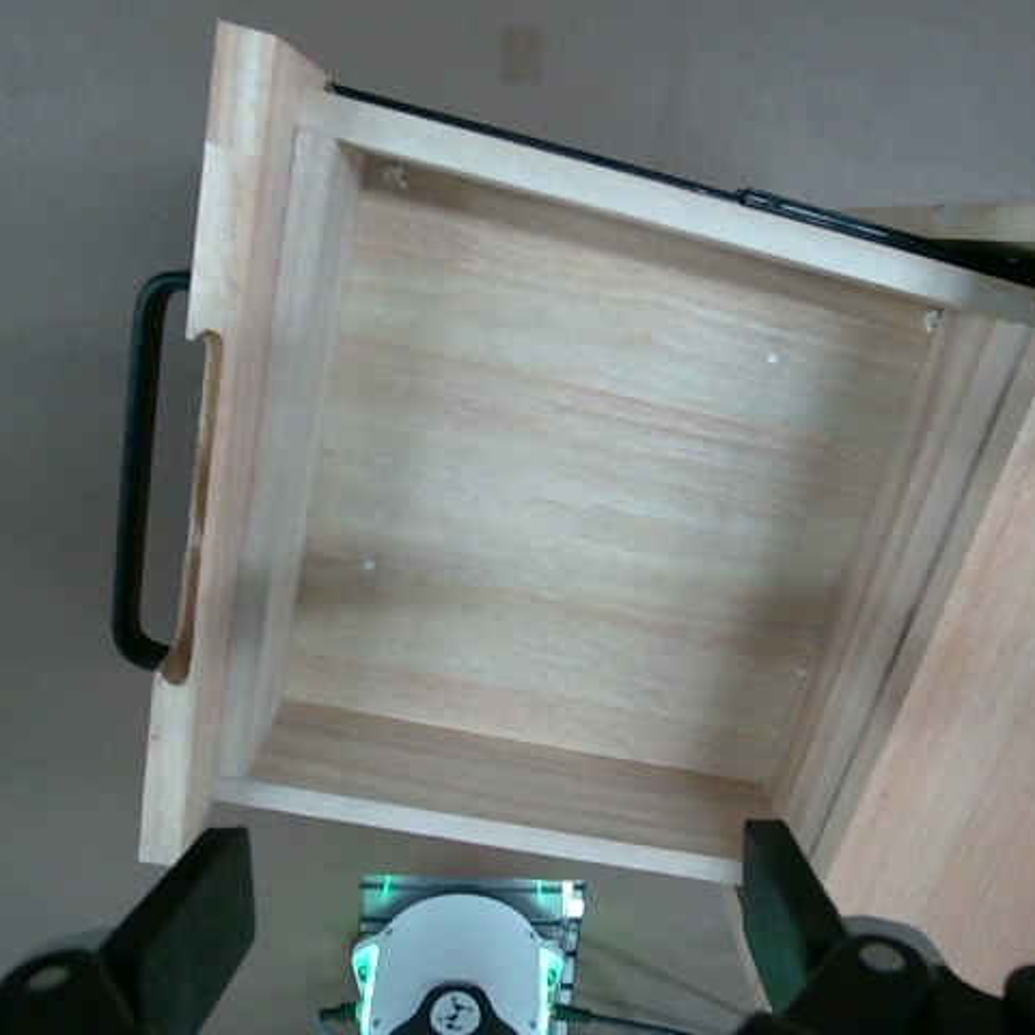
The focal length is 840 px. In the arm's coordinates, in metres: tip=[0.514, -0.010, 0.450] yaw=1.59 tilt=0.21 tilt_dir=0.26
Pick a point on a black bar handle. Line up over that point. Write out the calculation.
Black bar handle: pixel (130, 499)
Where the gripper would land: (497, 455)
Offset right in the picture ≈ -0.146 m
Offset up in the picture ≈ 0.002 m
Picture right, in the arm's axes = (cos(yaw), sin(yaw)) = (cos(1.59), sin(1.59)) = (-0.019, 1.000)
Picture up, in the arm's axes = (-sin(yaw), cos(yaw)) = (-1.000, -0.019)
Move = offset right × picture right + offset up × picture up = -0.146 × (-0.019, 1.000) + 0.002 × (-1.000, -0.019) = (0.001, -0.146) m
Goal = tip + move = (0.514, -0.010) + (0.001, -0.146) = (0.515, -0.156) m
Length of the move = √(0.001² + (-0.146)²) = 0.146 m
Lined up already (within 0.02 m)? 0.146 ≥ 0.02, so no
